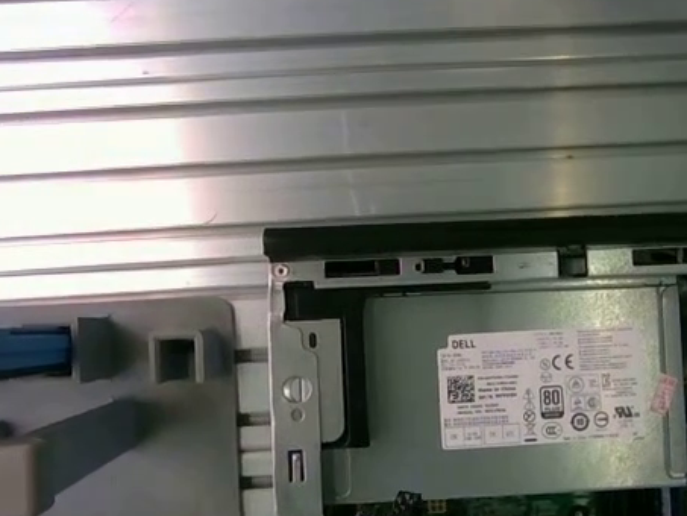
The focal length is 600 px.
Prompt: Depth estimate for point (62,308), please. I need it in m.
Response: 0.375

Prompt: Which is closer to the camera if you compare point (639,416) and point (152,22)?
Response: point (639,416)

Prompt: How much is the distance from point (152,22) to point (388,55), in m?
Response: 0.154

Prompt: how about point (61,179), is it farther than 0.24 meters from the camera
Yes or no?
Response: Yes

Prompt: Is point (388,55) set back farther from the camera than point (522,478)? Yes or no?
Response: Yes

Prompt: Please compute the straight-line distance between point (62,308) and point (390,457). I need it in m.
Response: 0.253

